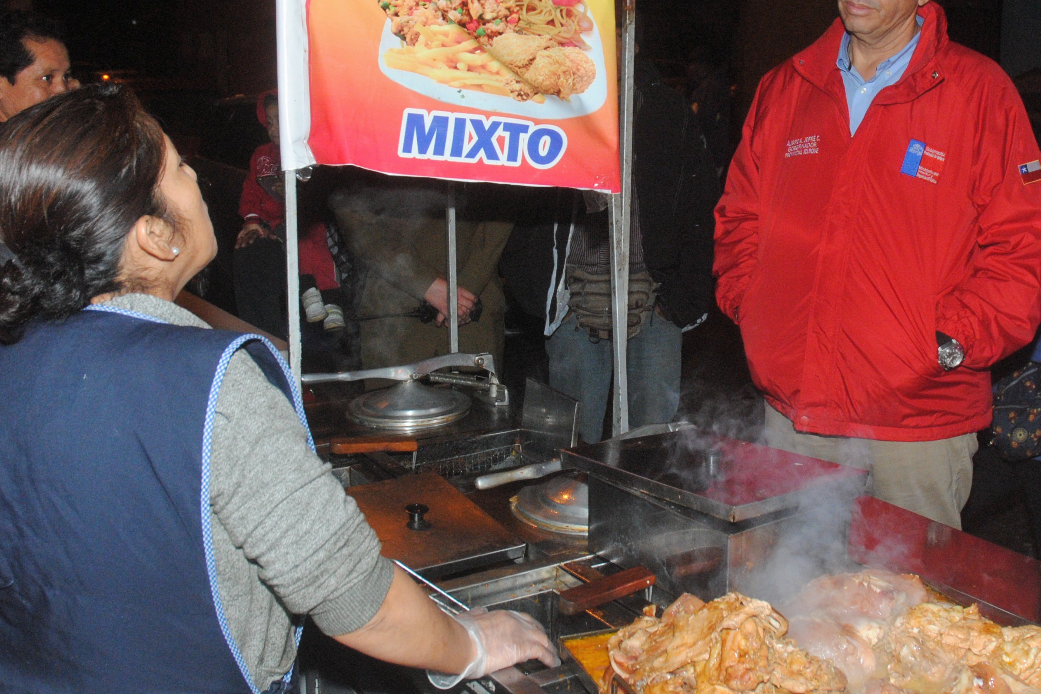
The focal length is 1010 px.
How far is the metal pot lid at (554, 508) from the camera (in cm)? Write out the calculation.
Opposite edges: (510, 501), (588, 501)
Real size ≈ 21.0 cm
Size in the image = 588 − 510 = 78 px
Depth = focal length × real size ÷ size in the image = 1010 × 21.0 ÷ 78 = 271.9 cm
